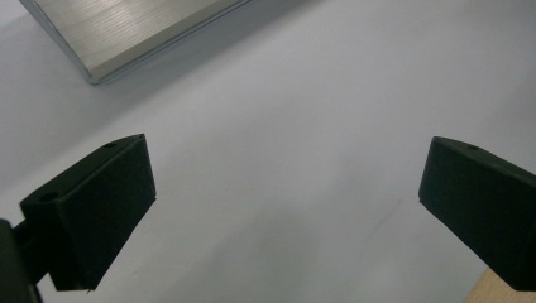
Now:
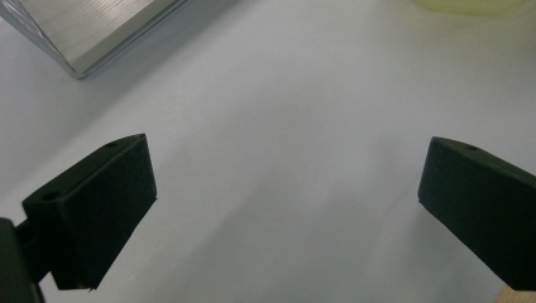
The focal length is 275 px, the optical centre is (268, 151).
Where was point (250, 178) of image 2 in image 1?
[255, 192]
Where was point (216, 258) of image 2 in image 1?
[221, 261]
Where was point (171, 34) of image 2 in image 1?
[186, 55]
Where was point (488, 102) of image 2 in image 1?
hidden
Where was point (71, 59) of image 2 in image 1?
[90, 66]
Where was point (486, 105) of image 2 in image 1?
hidden
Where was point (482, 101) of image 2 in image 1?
hidden
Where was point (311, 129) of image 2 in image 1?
[311, 153]
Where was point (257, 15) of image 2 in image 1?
[267, 49]
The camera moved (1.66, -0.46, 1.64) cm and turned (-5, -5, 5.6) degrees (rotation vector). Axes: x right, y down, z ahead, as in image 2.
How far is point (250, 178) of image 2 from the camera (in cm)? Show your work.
Same point in image 1: (255, 192)
Lens distortion: small
With the camera's turn undone = (255, 192) rotated by (5, 5, -5.6) degrees = (282, 168)
Parallax in x = 282 - 250 = 32 px
Pixels from centre = 282 - 268 = 14 px
Depth = (focal length * move right - pixels from centre * move ahead) / parallax = (275 * 1.66 - 14 * 1.64) / 32 = (456.5 - 22.96) / 32 = 433.54 / 32 = 13.5 cm
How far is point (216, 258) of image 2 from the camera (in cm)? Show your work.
Same point in image 1: (221, 261)
Lens distortion: small
With the camera's turn undone = (221, 261) rotated by (5, 5, -5.6) degrees = (256, 236)
Parallax in x = 256 - 216 = 40 px
Pixels from centre = 256 - 268 = -12 px
Depth = (focal length * move right - pixels from centre * move ahead) / parallax = (275 * 1.66 - (-12) * 1.64) / 40 = (456.5 - (-19.68)) / 40 = 476.18 / 40 = 11.9 cm
